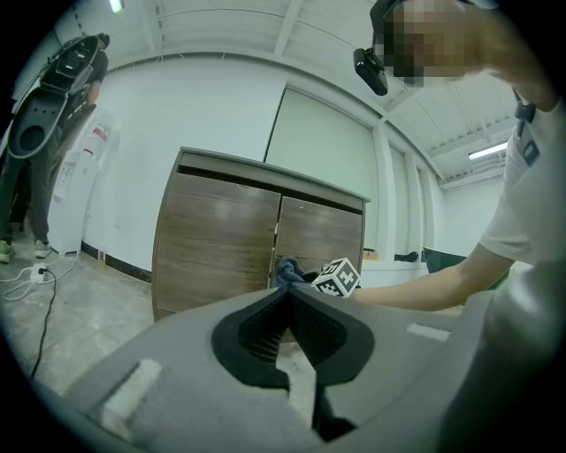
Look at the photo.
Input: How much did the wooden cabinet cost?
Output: Can't tell from the photo.
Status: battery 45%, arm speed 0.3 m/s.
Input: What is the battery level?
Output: 45%
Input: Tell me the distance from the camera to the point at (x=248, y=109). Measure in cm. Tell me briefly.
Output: I'd say 101.2 cm.
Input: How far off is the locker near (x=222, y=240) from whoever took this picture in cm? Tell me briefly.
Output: Depth: 37.7 cm.
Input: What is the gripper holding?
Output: It doesn't appear to be holding anything.
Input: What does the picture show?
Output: A fisheye view from a gripper shows a wooden cabinet in a white-walled room, with a person in a white shirt reaching in from the right and another person standing at the left.
